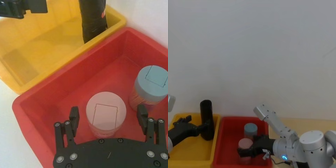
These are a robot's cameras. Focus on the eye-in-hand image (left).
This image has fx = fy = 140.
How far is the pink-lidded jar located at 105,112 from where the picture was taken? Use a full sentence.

The z-distance from the camera to the pink-lidded jar located at 105,112 is 0.164 m.

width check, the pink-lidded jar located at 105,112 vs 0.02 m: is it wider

yes

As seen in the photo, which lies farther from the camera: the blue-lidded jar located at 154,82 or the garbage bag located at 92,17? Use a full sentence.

Between the garbage bag located at 92,17 and the blue-lidded jar located at 154,82, the one that lies farther from the camera is the garbage bag.

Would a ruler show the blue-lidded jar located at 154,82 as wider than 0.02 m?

yes

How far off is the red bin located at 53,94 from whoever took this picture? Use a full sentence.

The distance between the lens and the red bin located at 53,94 is 0.228 m.

